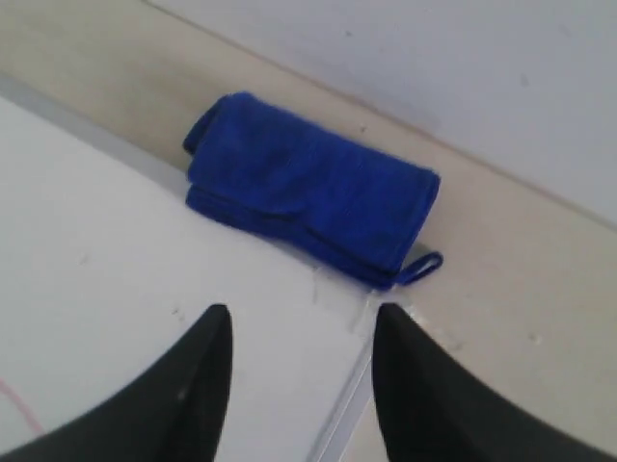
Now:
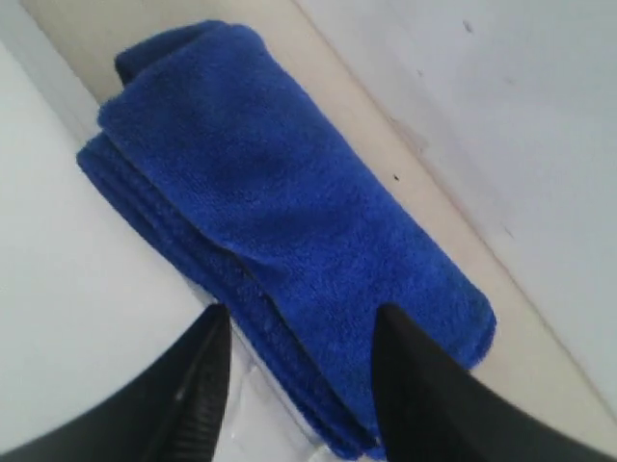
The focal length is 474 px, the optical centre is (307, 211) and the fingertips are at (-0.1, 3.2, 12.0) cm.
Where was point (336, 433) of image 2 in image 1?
[374, 279]
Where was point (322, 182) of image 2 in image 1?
[309, 153]
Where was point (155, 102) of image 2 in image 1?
[210, 156]
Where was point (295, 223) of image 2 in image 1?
[304, 181]
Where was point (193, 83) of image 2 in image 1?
[224, 137]
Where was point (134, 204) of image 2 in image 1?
[221, 212]
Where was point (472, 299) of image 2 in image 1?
[417, 173]
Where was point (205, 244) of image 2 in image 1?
[264, 216]
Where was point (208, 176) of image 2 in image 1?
[250, 180]
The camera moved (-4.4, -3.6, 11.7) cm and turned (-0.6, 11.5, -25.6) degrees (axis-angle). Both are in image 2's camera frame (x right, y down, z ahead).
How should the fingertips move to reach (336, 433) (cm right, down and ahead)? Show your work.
Same point in image 1: (374, 279)
Lens distortion: small
Corrected for the turn = (374, 279) rotated by (0.6, -11.5, 25.6) degrees = (247, 275)
Disparity in y = 275 − 433 = -158 px
Pixels from centre = 275 − 211 = 64 px
Depth = (focal length × move down − pixels from centre × move ahead) / disparity = (474 × (-3.6) − 64 × 11.7) / (-158) = (-1706.4 − 748.8) / (-158) = -2455.2 / (-158) = 15.5 cm
Right of the camera = (x − centre x) × depth / focal length = (336 − 307) × 15.5 / 474 = 0.9 cm
Down from the camera = (y − centre y) × depth / focal length = (433 − 211) × 15.5 / 474 = 7.3 cm
Offset = (right, down, depth) − fingertips = (0.9, 7.3, 15.5) − (-0.1, 3.2, 12.0) = (1.0, 4.1, 3.5) cm
Is that point where the fingertips would close? no
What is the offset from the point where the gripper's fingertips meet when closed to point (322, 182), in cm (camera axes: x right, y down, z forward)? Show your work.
Same point in image 1: (309, 153)
Lens distortion: small
Corrected for the turn = (309, 153) rotated by (0.6, -11.5, 25.6) degrees = (242, 133)
Disparity in x = 242 − 322 = -80 px
Pixels from centre = 242 − 307 = -65 px
Depth = (focal length × move right − pixels from centre × move ahead) / disparity = (474 × (-4.4) − (-65) × 11.7) / (-80) = (-2085.6 − (-760.5)) / (-80) = -1325.1 / (-80) = 16.6 cm
Right of the camera = (x − centre x) × depth / focal length = (322 − 307) × 16.6 / 474 = 0.5 cm
Down from the camera = (y − centre y) × depth / focal length = (182 − 211) × 16.6 / 474 = -1.0 cm
Offset = (right, down, depth) − fingertips = (0.5, -1.0, 16.6) − (-0.1, 3.2, 12.0) = (0.6, -4.2, 4.6) cm
Is that point where the fingertips would close? no
